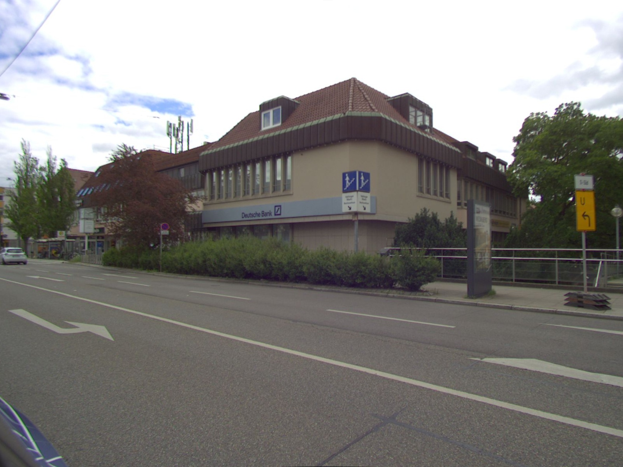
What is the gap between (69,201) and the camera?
50.4m

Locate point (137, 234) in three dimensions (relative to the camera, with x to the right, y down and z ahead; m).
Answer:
(-11.31, 0.05, 25.92)

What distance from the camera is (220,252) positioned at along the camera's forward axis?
17.5 meters

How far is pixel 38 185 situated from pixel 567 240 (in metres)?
61.2

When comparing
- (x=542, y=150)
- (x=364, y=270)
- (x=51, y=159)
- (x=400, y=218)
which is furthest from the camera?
(x=51, y=159)

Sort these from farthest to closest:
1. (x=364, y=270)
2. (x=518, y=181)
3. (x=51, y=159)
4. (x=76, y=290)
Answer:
1. (x=51, y=159)
2. (x=518, y=181)
3. (x=76, y=290)
4. (x=364, y=270)

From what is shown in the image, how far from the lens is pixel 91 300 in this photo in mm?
10639

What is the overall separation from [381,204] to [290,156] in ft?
22.6

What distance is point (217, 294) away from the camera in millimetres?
12116

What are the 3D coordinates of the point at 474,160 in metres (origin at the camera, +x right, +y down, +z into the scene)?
(14.40, -6.23, 33.65)

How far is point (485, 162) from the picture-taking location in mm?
35868

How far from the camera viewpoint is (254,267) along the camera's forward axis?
1569cm

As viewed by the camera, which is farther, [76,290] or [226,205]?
[226,205]

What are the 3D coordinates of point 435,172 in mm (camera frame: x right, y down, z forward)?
(8318, -3974, 25644)

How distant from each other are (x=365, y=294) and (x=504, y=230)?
3174cm

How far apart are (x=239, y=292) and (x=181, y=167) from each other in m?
34.9

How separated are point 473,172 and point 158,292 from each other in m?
26.9

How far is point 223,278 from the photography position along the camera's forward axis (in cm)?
1768

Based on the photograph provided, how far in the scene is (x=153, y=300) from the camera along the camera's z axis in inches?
417

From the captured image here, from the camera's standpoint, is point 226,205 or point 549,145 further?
point 549,145

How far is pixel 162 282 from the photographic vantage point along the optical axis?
56.6 feet

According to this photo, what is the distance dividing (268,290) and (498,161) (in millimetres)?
33758

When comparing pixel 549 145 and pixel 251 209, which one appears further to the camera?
pixel 549 145
